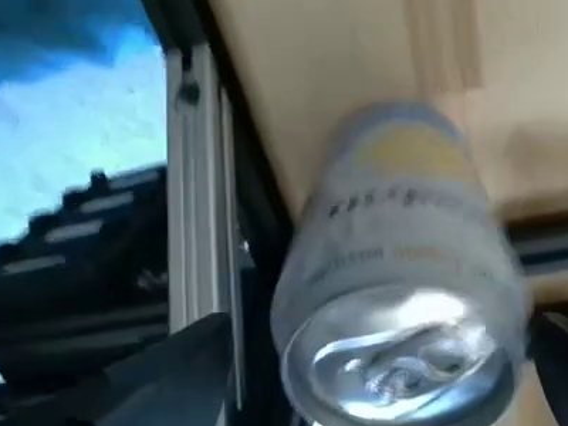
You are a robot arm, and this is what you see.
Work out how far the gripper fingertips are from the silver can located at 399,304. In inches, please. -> about 0.3 in
